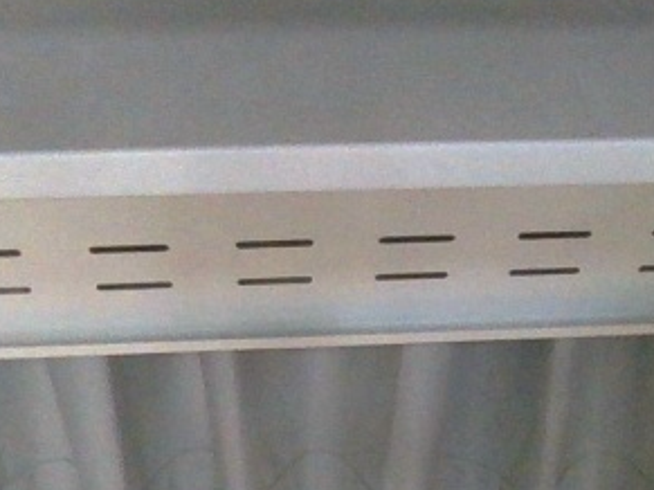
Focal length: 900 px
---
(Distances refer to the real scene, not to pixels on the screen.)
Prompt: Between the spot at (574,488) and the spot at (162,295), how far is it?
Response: 48.6 centimeters

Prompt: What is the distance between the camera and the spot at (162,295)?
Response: 50.8 centimeters

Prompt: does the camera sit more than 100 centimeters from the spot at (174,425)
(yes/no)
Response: no

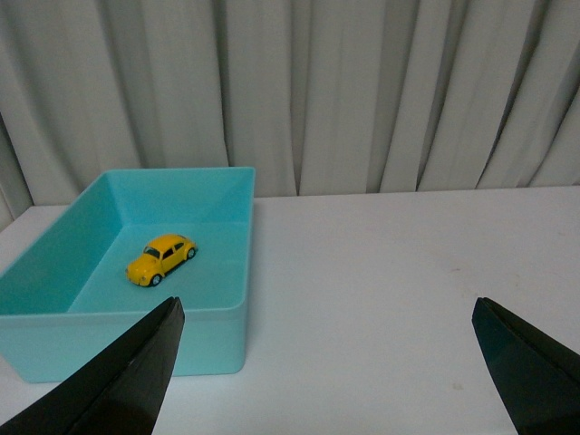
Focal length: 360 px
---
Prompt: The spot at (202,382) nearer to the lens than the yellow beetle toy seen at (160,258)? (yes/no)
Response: yes

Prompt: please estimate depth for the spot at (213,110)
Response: 55.3 centimeters

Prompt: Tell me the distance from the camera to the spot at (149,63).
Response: 52.5 centimeters

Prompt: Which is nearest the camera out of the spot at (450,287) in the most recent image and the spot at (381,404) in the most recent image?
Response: the spot at (381,404) in the most recent image

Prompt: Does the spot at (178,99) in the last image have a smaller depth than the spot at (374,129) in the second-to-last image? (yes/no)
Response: no

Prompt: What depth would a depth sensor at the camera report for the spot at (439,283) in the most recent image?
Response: 49.0 centimeters

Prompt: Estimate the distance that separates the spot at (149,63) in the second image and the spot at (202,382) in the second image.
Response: 44.2 centimeters

